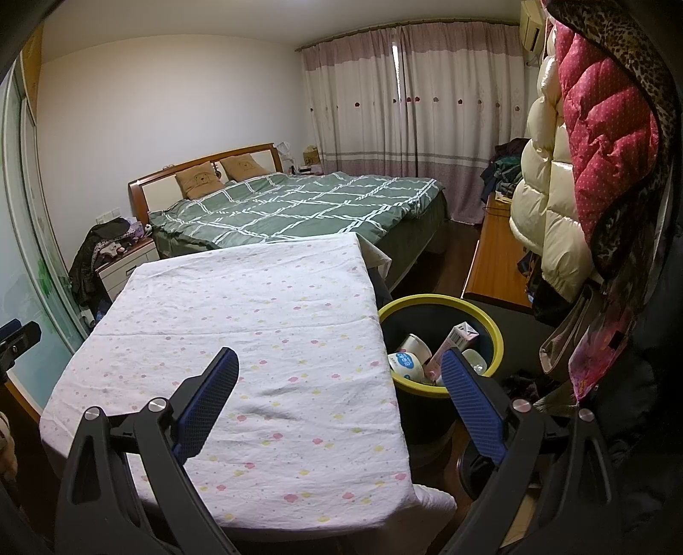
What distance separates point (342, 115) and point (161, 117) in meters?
2.227

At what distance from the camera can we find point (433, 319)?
0.495 metres

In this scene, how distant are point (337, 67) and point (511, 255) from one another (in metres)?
3.278

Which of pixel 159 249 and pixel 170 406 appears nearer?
pixel 170 406

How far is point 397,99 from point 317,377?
3222mm

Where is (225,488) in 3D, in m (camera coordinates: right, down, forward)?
(-0.107, 0.197, 0.171)

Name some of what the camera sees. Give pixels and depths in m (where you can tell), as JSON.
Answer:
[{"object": "white bottle", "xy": [476, 361]}, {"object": "white cloth", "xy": [278, 405], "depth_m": 0.261}, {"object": "desk", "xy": [239, 299], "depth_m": 0.456}, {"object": "trash bin", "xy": [497, 333], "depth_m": 0.377}]

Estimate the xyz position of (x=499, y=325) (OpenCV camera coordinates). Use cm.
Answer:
(47.8, 13.7, 67.1)

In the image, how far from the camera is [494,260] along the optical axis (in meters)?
0.850

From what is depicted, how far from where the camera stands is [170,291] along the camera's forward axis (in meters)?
0.500

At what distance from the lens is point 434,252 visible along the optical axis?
2261 mm

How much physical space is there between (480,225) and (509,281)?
226.2 cm

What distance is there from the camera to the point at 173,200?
2100mm

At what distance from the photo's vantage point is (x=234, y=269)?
55.7 centimetres

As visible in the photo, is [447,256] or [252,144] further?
[252,144]

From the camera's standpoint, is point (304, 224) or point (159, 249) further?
point (159, 249)

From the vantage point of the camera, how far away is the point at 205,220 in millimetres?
1670

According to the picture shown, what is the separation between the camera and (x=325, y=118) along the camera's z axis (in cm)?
309.2
